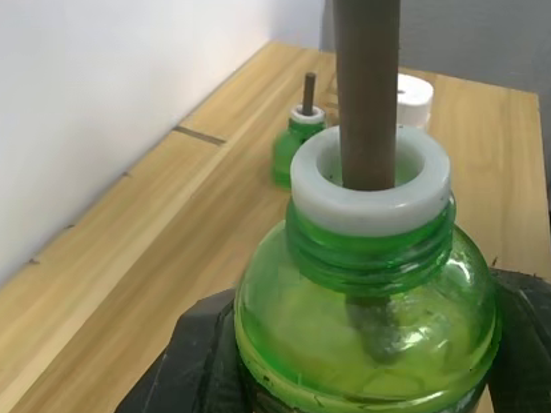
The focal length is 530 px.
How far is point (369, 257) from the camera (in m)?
0.066
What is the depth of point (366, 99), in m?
0.061
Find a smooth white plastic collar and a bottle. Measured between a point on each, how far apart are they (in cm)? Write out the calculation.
Smooth white plastic collar: pixel (398, 209), depth ~ 6.3 cm
Bottle: pixel (369, 323), depth ~ 7.0 cm
Gap in the image plane ~ 1.5 cm
Depth gap = 7.0 - 6.3 = 0.7 cm
Straight-line distance = sqrt(gap in the image plane**2 + depth gap**2) = sqrt(1.5**2 + 0.7**2) = 1.7 cm
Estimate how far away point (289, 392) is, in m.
0.073
